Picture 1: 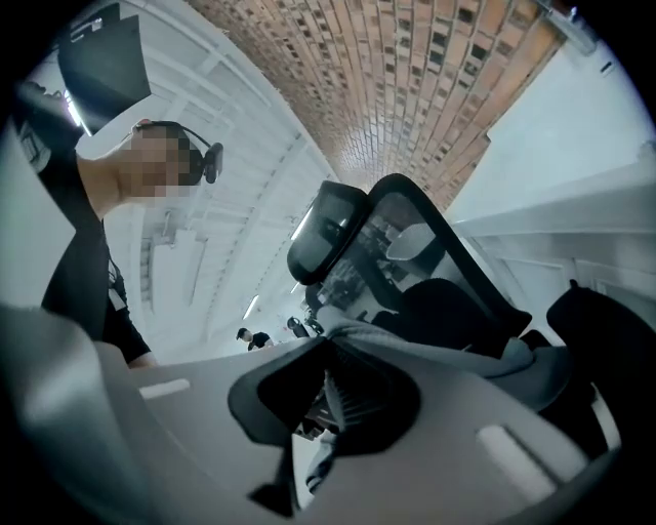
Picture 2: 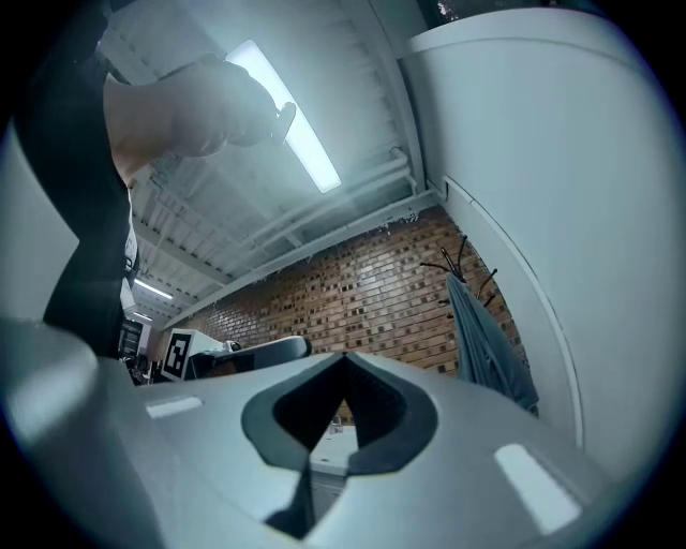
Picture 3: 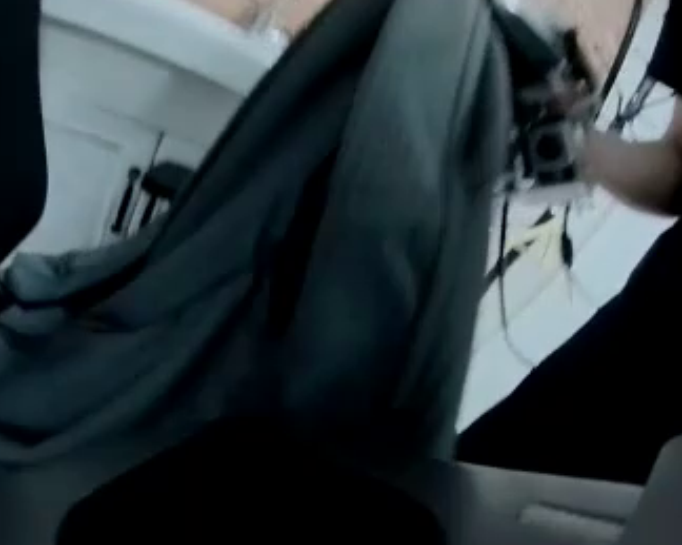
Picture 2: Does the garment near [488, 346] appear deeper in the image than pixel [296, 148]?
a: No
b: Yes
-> a: No
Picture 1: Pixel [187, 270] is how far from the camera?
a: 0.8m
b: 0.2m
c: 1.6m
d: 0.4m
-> c: 1.6m
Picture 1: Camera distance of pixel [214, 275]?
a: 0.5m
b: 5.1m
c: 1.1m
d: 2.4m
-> d: 2.4m
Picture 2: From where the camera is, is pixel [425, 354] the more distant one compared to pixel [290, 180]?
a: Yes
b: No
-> b: No
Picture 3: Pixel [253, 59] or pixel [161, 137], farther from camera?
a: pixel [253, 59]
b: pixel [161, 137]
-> b: pixel [161, 137]
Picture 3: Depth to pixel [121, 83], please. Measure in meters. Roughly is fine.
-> 0.3m.
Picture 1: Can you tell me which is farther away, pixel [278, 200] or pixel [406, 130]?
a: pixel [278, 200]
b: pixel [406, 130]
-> a: pixel [278, 200]
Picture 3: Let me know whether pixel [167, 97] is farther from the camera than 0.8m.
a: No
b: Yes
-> a: No
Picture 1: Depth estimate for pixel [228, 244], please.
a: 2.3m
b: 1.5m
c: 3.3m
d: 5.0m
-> a: 2.3m
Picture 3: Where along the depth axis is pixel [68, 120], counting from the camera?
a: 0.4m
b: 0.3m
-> b: 0.3m
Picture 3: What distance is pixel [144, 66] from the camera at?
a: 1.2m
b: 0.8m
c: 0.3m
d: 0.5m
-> c: 0.3m
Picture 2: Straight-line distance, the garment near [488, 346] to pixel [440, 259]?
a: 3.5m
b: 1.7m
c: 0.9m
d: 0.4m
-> c: 0.9m
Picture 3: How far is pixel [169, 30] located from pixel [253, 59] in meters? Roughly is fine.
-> 0.1m.
